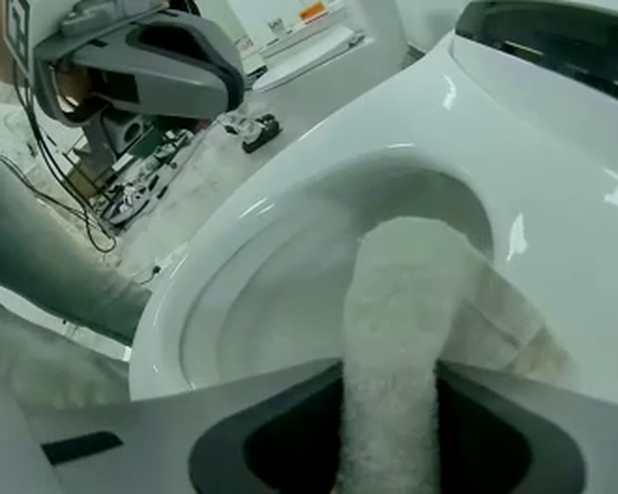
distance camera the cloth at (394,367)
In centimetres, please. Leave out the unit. 8.1
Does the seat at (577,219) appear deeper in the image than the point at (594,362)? Yes.
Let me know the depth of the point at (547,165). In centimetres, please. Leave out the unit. 12.0
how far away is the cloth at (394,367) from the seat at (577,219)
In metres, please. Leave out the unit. 0.116
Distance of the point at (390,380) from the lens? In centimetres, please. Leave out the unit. 8.0
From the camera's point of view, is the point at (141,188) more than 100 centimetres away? Yes.
